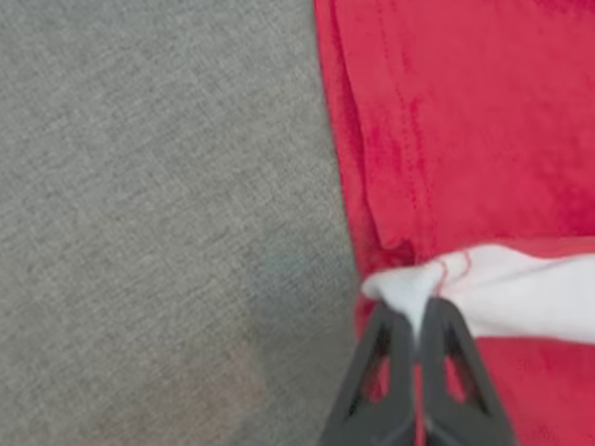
Q1. What's the depth to point [228, 297]? Use mm. Return JSON.
A1. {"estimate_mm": 185}

Q2. What's the depth to point [325, 166]? Use mm. Return JSON.
A2. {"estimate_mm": 194}

Q3. What's the depth to point [157, 149]? Use mm. Return JSON.
A3. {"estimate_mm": 195}

Q4. What's the depth to point [448, 38]? Use mm. Return JSON.
A4. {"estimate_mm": 191}

